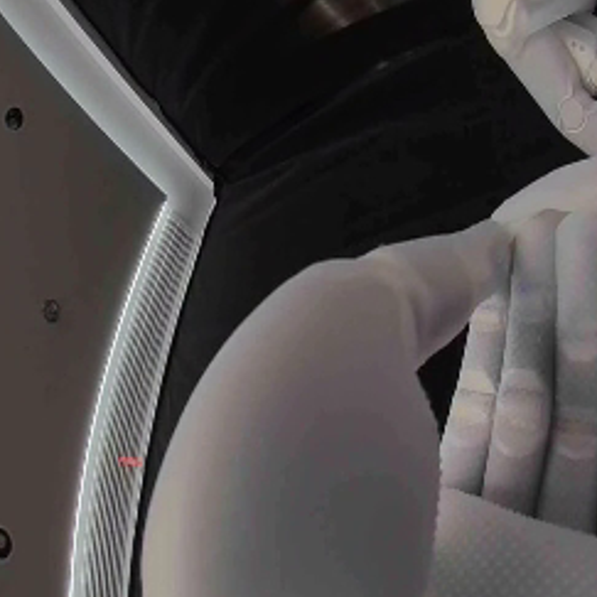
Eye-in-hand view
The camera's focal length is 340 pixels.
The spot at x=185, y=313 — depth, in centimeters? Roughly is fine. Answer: approx. 129 centimeters
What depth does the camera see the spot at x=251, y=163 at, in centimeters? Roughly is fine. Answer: approx. 136 centimeters
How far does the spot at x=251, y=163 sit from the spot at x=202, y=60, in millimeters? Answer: approx. 378 millimeters
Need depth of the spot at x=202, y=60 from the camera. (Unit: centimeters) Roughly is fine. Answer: approx. 114 centimeters
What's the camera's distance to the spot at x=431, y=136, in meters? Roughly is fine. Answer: approx. 0.75 meters
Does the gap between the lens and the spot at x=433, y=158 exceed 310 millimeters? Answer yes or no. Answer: yes
